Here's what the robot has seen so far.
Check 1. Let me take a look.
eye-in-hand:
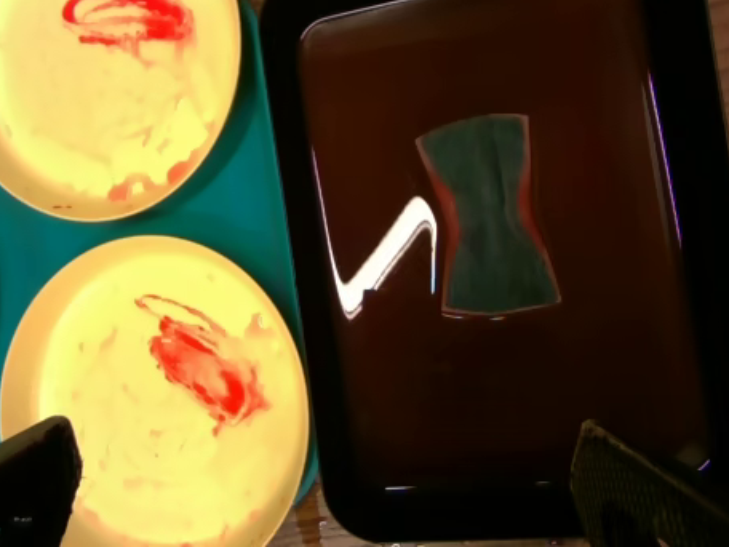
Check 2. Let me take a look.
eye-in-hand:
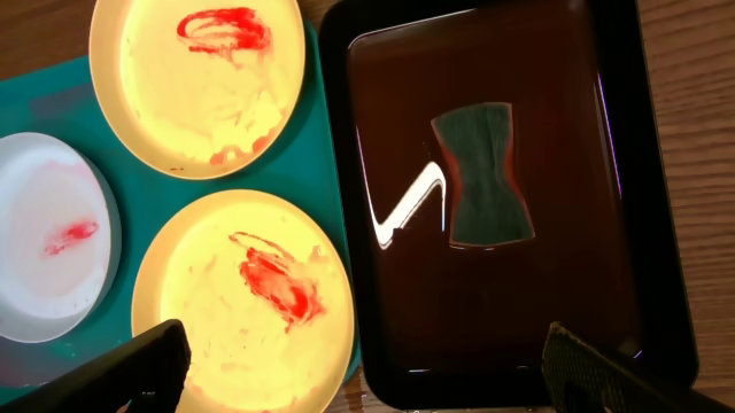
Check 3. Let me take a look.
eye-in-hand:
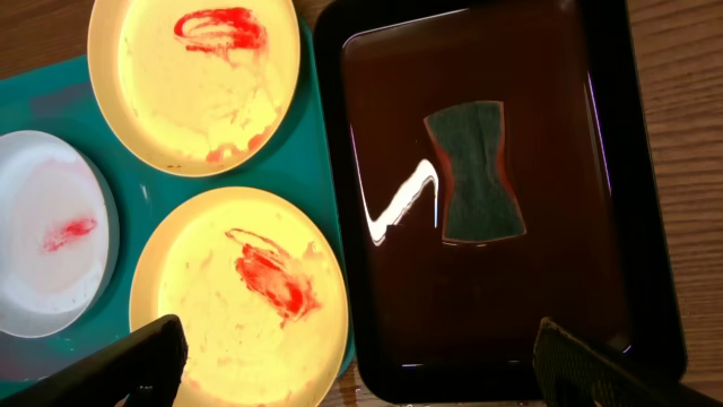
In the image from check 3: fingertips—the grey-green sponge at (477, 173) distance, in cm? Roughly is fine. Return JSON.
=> {"result_cm": 19}
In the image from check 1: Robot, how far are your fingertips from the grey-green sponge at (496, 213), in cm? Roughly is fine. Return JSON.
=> {"result_cm": 19}
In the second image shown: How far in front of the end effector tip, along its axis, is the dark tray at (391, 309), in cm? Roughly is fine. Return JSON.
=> {"result_cm": 15}
